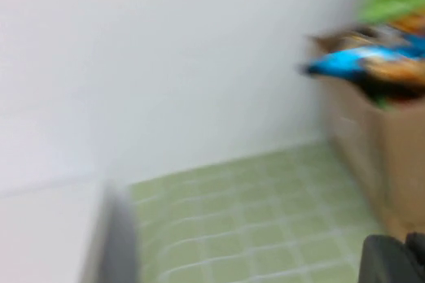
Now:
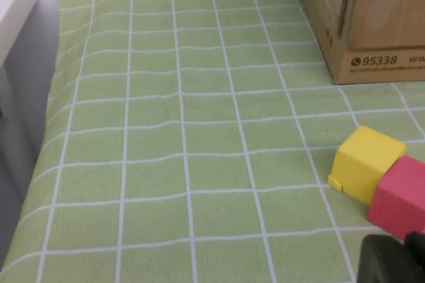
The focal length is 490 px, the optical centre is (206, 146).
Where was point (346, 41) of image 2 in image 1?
[392, 211]
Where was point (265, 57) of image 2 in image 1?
[321, 224]
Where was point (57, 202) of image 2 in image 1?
out of view
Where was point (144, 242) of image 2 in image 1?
out of view
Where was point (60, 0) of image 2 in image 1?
[133, 194]
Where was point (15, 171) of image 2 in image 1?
out of view
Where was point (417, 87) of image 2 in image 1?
out of view
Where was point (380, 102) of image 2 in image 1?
out of view
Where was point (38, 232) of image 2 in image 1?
out of view
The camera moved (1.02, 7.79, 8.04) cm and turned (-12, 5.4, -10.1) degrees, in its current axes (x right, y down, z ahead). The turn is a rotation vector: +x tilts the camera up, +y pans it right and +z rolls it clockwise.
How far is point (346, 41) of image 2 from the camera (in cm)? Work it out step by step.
Match in image 1: (392, 211)
Lens distortion: small
Without the rotation = (392, 211) rotated by (12, -5.4, 10.1) degrees = (334, 134)
Disparity in y = 134 - 41 = 93 px
Pixels from centre = 134 - 146 = -12 px
Depth = (focal length * move down - pixels from centre * move ahead) / disparity = (490 * 7.79 - (-12) * 8.04) / 93 = (3817.1 - (-96.48)) / 93 = 3913.58 / 93 = 42.1 cm
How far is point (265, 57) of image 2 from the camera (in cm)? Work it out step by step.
Match in image 1: (321, 224)
Lens distortion: small
Without the rotation = (321, 224) rotated by (12, -5.4, 10.1) degrees = (266, 135)
Disparity in y = 135 - 57 = 78 px
Pixels from centre = 135 - 146 = -11 px
Depth = (focal length * move down - pixels from centre * move ahead) / disparity = (490 * 7.79 - (-11) * 8.04) / 78 = (3817.1 - (-88.44)) / 78 = 3905.54 / 78 = 50.1 cm
